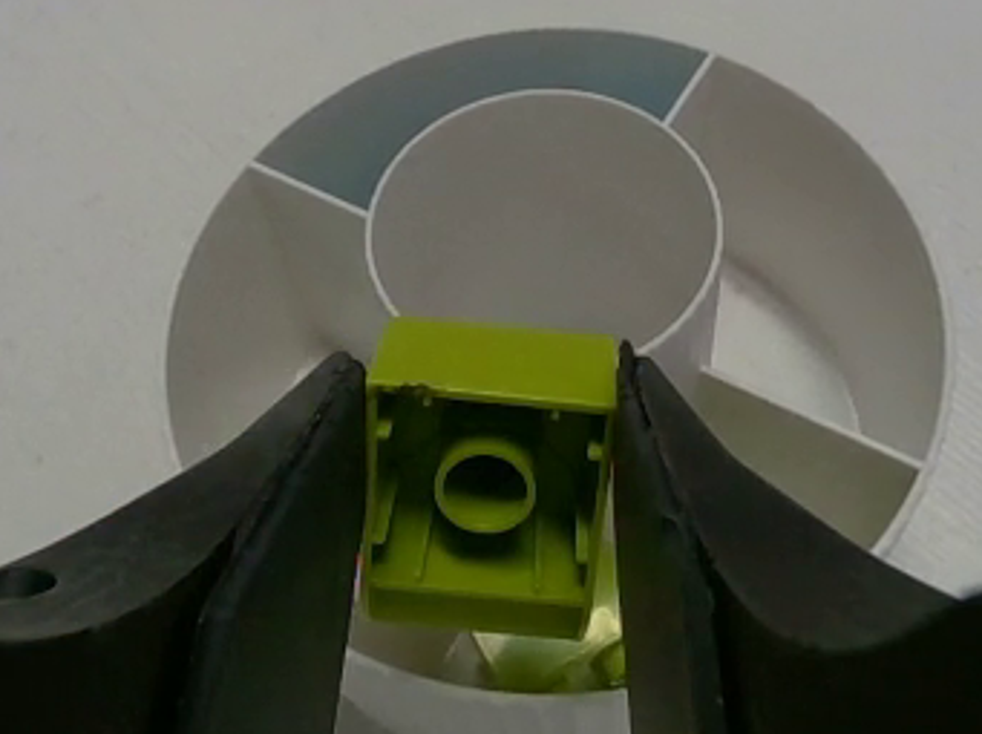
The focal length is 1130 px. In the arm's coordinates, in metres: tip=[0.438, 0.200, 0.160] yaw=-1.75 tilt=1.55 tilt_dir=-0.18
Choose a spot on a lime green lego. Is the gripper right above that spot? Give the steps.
Lime green lego: pixel (485, 415)
Going straight down, the gripper lands at: (491, 383)
Gap right in the picture ~ 0.000 m
Gap up in the picture ~ -0.006 m
Picture right, in the arm's axes = (cos(yaw), sin(yaw)) = (cos(-1.75), sin(-1.75)) = (-0.178, -0.984)
Picture up, in the arm's axes = (-sin(yaw), cos(yaw)) = (0.984, -0.178)
Move = gap right * picture right + gap up * picture up = 0.000 * (-0.178, -0.984) + (-0.006) * (0.984, -0.178) = (-0.006, 0.001) m
Target = tip + move = (0.438, 0.200) + (-0.006, 0.001) = (0.432, 0.201) m
Distance to move = sqrt((-0.006)**2 + 0.001**2) = 0.006 m
Lined up (within 0.02 m)? 0.006 < 0.02, so yes
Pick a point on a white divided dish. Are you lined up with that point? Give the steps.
White divided dish: pixel (600, 182)
Going straight down, the gripper lands at: (491, 383)
Gap right in the picture ~ 0.016 m
Gap up in the picture ~ 0.067 m
Picture right, in the arm's axes = (cos(yaw), sin(yaw)) = (cos(-1.75), sin(-1.75)) = (-0.178, -0.984)
Picture up, in the arm's axes = (-sin(yaw), cos(yaw)) = (0.984, -0.178)
Move = gap right * picture right + gap up * picture up = 0.016 * (-0.178, -0.984) + 0.067 * (0.984, -0.178) = (0.063, -0.028) m
Target = tip + move = (0.438, 0.200) + (0.063, -0.028) = (0.501, 0.172) m
Distance to move = sqrt(0.063**2 + (-0.028)**2) = 0.069 m
Lined up (within 0.02 m)? 0.069 >= 0.02, so no
